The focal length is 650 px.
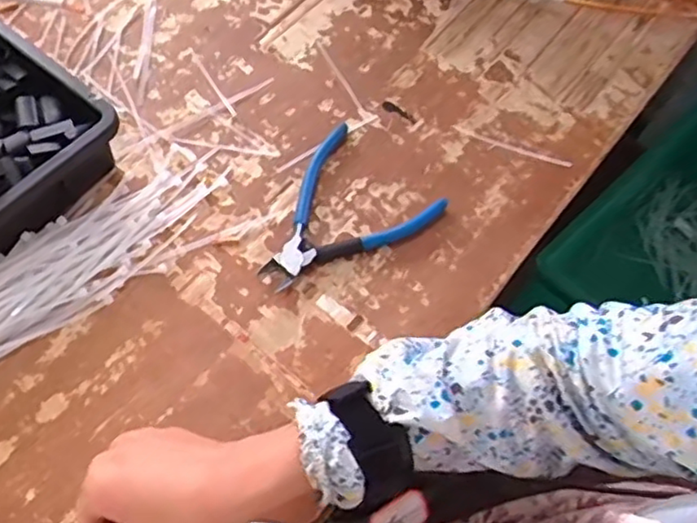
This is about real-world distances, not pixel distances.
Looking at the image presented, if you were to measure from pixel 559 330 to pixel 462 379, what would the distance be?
61 mm

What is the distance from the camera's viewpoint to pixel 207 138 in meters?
0.54

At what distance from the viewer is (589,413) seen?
364mm

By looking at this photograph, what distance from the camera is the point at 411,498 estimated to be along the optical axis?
384mm

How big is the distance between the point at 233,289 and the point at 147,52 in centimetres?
25.6

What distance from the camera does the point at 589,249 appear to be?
109.1cm

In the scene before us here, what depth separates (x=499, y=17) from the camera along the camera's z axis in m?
0.61

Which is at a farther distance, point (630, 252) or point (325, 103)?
point (630, 252)

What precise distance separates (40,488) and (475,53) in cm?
48.8

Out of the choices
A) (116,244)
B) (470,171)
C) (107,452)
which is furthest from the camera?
(470,171)

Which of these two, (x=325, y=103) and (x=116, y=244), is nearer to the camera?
(x=116, y=244)

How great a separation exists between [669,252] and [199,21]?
864mm

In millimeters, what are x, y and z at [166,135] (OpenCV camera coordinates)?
(-155, -107, 540)

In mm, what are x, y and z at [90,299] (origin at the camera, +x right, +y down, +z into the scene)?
(-189, 28, 461)

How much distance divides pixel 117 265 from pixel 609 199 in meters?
0.92

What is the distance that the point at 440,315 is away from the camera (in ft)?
1.55

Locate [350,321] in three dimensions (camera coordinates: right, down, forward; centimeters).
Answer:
(0.0, 4.2, 46.8)

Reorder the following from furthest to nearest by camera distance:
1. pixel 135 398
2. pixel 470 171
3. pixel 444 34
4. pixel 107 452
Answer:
pixel 444 34, pixel 470 171, pixel 135 398, pixel 107 452

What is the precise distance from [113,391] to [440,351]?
8.79 inches

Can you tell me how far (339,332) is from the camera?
1.518 ft

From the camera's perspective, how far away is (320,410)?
35.6 centimetres

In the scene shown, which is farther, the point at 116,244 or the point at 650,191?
the point at 650,191

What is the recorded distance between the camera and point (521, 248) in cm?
49.9
